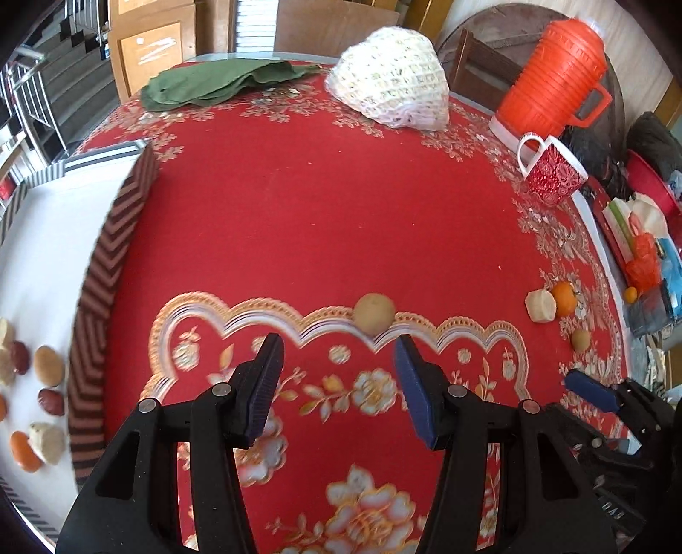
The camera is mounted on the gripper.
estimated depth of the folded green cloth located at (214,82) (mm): 239
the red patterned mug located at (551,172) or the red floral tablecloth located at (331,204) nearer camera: red floral tablecloth
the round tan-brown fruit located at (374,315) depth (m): 0.144
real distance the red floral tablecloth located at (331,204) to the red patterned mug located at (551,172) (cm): 31.1
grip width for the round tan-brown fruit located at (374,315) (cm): 2.5
